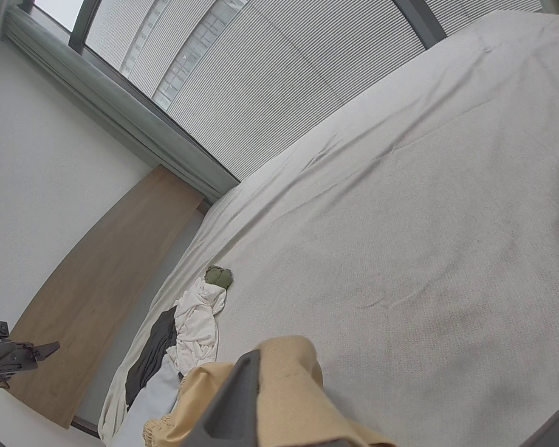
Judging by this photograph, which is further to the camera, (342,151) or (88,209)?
(88,209)

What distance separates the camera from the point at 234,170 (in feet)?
4.758

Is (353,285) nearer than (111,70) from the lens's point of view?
Yes

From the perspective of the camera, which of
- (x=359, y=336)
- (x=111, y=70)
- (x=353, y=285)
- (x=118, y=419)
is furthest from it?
(x=111, y=70)

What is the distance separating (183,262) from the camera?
973 millimetres

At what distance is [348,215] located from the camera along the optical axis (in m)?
0.384

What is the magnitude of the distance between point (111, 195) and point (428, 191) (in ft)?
4.715

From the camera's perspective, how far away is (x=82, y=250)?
0.795 meters

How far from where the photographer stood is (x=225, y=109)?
1.212m

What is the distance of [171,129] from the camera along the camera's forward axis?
3.892ft

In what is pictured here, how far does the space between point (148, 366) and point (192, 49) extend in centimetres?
147.9

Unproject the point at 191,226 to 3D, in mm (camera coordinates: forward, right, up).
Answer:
(1397, -583, -15)

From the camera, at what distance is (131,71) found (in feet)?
3.602

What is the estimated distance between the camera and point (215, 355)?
0.374m

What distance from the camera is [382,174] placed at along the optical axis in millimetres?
389

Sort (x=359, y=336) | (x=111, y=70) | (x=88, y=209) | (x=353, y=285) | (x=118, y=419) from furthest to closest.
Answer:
1. (x=111, y=70)
2. (x=88, y=209)
3. (x=118, y=419)
4. (x=353, y=285)
5. (x=359, y=336)

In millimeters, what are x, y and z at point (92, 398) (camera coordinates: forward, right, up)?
(547, -769, -722)

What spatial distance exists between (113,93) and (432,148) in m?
1.557

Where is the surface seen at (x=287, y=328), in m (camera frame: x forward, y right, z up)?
(0.304, 0.014, -0.155)

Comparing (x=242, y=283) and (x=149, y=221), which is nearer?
(x=242, y=283)

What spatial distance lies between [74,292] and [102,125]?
1.141 m

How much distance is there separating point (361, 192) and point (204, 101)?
3.960ft

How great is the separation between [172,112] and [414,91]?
1344mm
